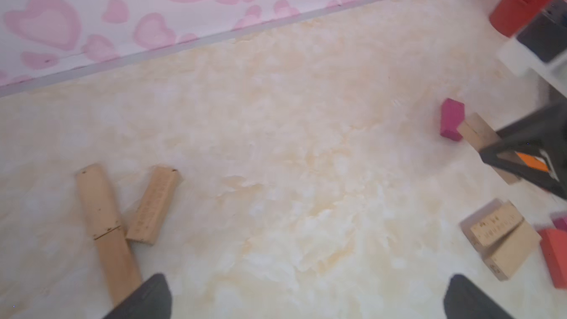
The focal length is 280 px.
Prompt: To drag the red block at 566,272 away from the centre of the photo, which way should it be pulled, right or left?
Response: right

Prompt: From the camera's perspective, should a hand pushing the red block at 566,272 sideways away from the gripper start on its left or right side?
Response: left

